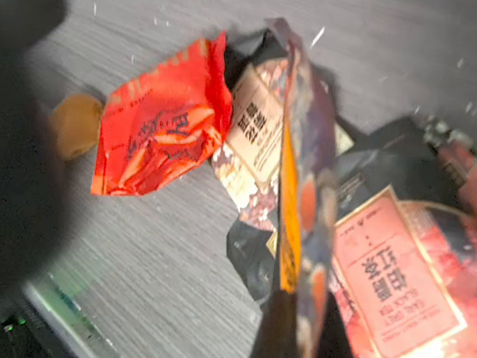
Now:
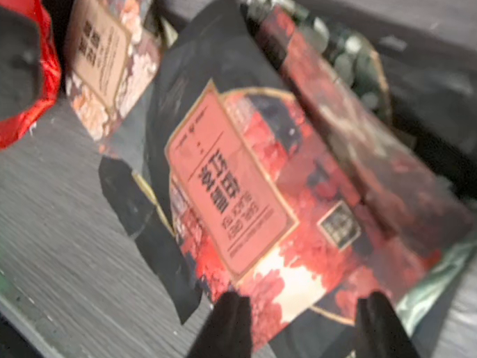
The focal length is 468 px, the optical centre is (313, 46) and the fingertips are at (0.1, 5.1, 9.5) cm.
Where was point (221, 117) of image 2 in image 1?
[396, 220]
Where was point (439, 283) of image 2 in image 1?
out of view
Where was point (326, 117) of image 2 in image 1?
out of view
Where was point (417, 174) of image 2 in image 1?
out of view
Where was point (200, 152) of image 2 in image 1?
[368, 244]
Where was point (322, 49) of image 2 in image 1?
out of view
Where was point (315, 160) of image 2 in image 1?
out of view
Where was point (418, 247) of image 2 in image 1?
out of view
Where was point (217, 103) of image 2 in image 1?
[394, 208]
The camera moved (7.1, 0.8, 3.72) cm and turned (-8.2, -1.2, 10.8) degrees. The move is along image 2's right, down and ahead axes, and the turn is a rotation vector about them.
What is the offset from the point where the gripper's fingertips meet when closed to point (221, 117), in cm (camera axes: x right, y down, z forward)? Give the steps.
In image 1: (396, 220)
Lens distortion: small
Without the rotation = (396, 220) rotated by (8.2, 1.2, -10.8) degrees = (427, 130)
Disparity in x = 427 - 221 = 206 px
Pixels from centre = 427 - 313 = 114 px
Depth = (focal length × move right - pixels from centre × move ahead) / disparity = (468 × 7.1 - 114 × 3.72) / 206 = (3322.8 - 424.08) / 206 = 2898.72 / 206 = 14.1 cm
Right of the camera = (x - centre x) × depth / focal length = (221 - 313) × 14.1 / 468 = -2.8 cm
Down from the camera = (y - centre y) × depth / focal length = (117 - 46) × 14.1 / 468 = 2.1 cm
From the fingertips = (right, down, depth) - fingertips = (-2.8, 2.1, 14.1) - (0.1, 5.1, 9.5) = (-2.9, -3.0, 4.6) cm
Would closing now pinch that exact spot? no
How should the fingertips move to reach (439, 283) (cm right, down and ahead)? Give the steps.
In image 1: out of view, so can't triangulate
Depth ≈ 11.8 cm
Right of the camera ≈ 3.2 cm
Down from the camera ≈ 5.6 cm
From the fingertips = (right, down, depth) - fingertips = (3.2, 5.6, 11.8) - (0.1, 5.1, 9.5) = (3.1, 0.5, 2.3) cm
Would closing now pinch that exact spot? no
